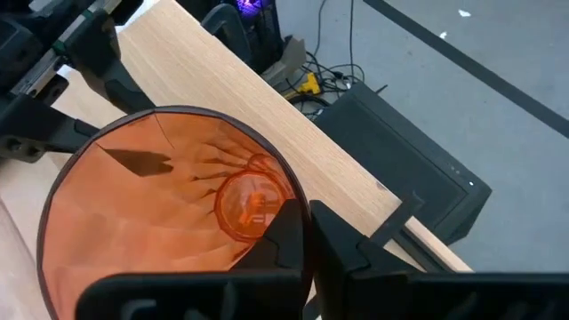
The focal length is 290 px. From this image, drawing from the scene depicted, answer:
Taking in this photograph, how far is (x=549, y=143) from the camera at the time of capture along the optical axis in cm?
123.7

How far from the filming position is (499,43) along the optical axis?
1402mm

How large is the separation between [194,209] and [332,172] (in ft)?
0.494

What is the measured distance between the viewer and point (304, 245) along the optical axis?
74 millimetres

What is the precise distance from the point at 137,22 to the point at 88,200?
0.978ft

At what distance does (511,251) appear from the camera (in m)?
1.136

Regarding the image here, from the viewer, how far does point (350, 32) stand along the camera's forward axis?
1498 millimetres

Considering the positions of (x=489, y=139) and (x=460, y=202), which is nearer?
(x=460, y=202)

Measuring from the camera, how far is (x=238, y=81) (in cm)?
29.8

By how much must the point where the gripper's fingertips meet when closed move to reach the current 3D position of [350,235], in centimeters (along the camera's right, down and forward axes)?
(0.8, 0.1, -3.2)

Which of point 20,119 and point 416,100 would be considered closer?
point 20,119

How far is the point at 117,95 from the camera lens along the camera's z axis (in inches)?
6.52

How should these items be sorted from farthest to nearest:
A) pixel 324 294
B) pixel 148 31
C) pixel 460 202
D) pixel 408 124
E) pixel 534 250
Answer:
pixel 534 250 → pixel 408 124 → pixel 460 202 → pixel 148 31 → pixel 324 294

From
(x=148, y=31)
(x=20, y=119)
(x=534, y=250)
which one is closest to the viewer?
(x=20, y=119)

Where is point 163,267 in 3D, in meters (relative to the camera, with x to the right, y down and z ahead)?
(-0.052, 0.046, 0.127)

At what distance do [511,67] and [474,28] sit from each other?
10.31 inches

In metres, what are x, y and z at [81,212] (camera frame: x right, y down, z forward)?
(-0.081, 0.021, 0.116)

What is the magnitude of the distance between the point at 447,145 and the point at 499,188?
0.265 metres

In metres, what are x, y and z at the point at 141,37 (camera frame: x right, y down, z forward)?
(-0.160, -0.142, 0.330)

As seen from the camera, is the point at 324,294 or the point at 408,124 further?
the point at 408,124

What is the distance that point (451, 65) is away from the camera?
139.1 centimetres

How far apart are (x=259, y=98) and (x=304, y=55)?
3.602 feet

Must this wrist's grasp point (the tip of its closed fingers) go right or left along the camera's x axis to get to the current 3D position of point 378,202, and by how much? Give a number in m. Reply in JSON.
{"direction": "right", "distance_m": 0.071}

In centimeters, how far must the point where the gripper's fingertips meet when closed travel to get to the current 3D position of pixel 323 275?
3.0

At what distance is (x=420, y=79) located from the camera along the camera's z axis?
1.384 m

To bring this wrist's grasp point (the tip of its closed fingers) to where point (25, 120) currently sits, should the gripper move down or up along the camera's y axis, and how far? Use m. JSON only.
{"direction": "up", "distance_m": 0.038}

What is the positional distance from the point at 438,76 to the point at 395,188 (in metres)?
0.917
